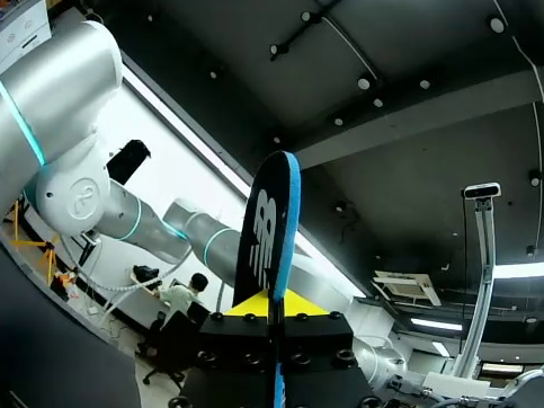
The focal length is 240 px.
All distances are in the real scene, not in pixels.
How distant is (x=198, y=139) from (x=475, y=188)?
3010 mm

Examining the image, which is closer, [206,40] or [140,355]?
[140,355]

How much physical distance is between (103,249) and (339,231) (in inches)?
137.22

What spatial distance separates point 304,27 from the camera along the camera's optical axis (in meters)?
1.800

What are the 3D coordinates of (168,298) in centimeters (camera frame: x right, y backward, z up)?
(-106.2, -213.5, -96.0)

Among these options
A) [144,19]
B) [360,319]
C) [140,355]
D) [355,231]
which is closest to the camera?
[140,355]

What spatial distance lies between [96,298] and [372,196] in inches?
155.37

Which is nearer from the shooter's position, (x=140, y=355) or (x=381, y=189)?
(x=140, y=355)

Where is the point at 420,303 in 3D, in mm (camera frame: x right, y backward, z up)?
(2383, -3061, -1636)

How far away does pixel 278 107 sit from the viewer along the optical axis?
2.927 metres

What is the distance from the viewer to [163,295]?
216.5cm

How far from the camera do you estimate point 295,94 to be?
8.497ft

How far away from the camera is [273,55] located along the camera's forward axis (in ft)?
7.429

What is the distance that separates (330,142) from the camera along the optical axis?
2453 millimetres

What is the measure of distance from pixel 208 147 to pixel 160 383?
9.324 feet

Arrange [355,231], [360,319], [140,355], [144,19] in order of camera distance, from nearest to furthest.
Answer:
1. [140,355]
2. [144,19]
3. [355,231]
4. [360,319]

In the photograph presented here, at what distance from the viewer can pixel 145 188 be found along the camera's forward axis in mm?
2804

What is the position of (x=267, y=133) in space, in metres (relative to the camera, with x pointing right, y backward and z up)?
(-0.071, -3.426, 1.042)

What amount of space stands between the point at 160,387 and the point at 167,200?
2.278m

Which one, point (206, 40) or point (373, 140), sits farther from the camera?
point (206, 40)

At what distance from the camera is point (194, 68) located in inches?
112.80

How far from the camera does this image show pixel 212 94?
3019mm

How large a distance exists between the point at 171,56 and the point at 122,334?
3.726 metres
